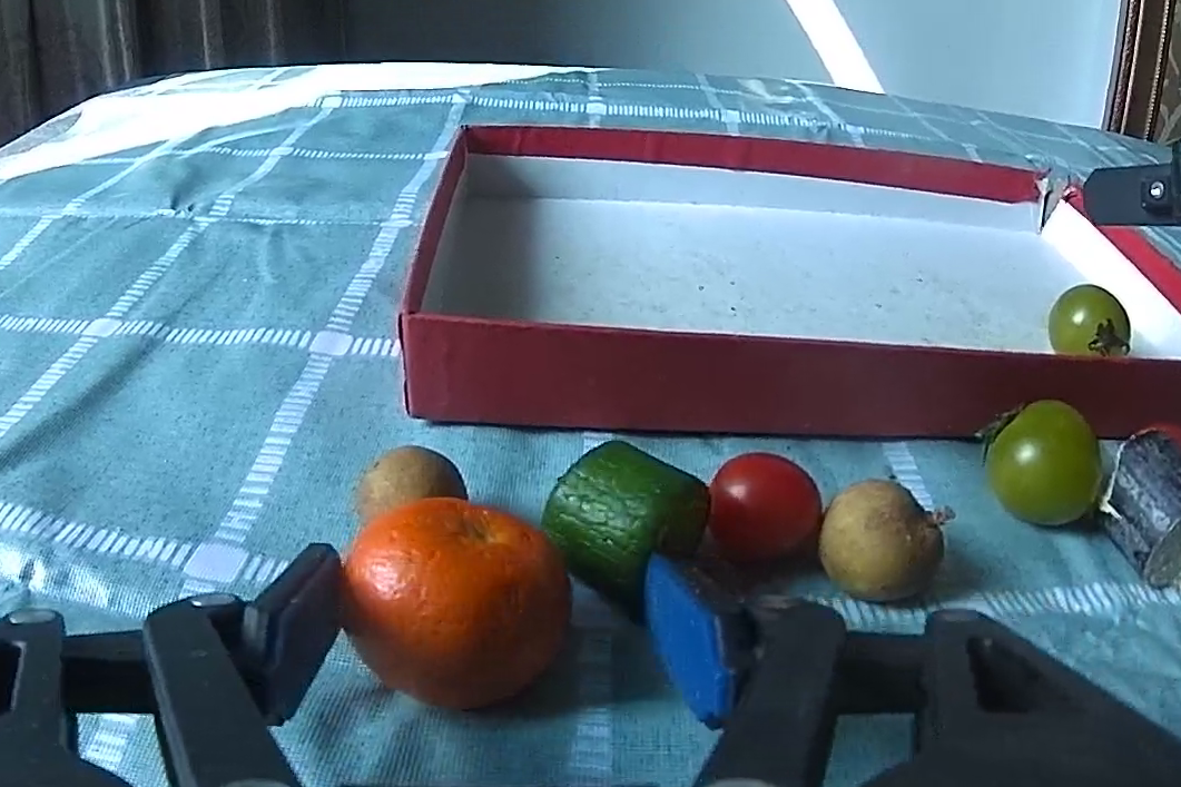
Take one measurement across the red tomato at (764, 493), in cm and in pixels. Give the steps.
True size ≈ 2.7 cm
Endpoints: (760, 569), (767, 453)
Apparent size = sqrt((767 - 760)^2 + (569 - 453)^2) = 116 px
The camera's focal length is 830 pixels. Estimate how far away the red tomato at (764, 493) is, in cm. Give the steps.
Distance = focal length * true size / apparent size = 830 * 2.7 / 116 = 19.3 cm
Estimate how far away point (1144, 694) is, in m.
0.136
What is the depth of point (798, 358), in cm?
20.9
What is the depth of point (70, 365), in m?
0.258
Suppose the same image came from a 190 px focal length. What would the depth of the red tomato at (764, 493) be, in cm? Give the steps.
Distance = focal length * true size / apparent size = 190 * 2.7 / 116 = 4.4 cm
